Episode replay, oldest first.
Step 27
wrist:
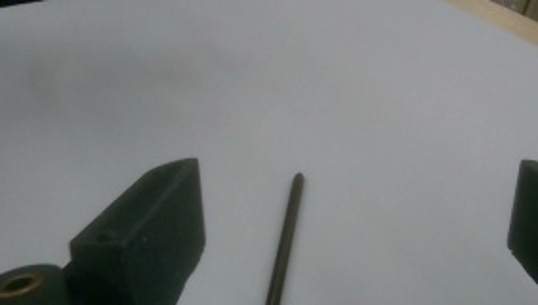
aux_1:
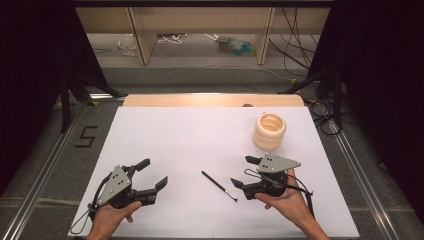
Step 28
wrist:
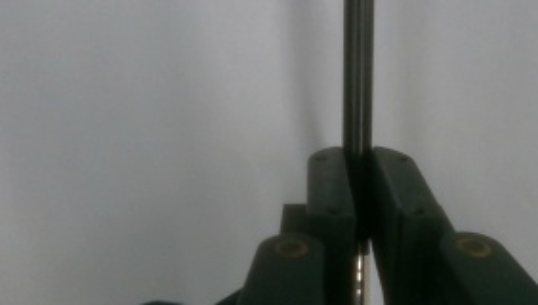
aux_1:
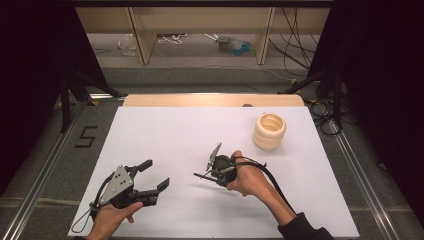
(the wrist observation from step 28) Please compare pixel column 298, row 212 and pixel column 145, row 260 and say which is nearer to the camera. Pixel column 298, row 212, it seems.
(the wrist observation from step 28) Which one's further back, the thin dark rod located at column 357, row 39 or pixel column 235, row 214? That's pixel column 235, row 214.
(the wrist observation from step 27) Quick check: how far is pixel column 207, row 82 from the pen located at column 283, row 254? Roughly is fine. ~18 centimeters
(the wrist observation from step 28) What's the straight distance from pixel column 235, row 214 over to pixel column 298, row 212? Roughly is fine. ~7 centimeters
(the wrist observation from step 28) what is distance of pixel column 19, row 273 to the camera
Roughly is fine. That's 16 centimeters.
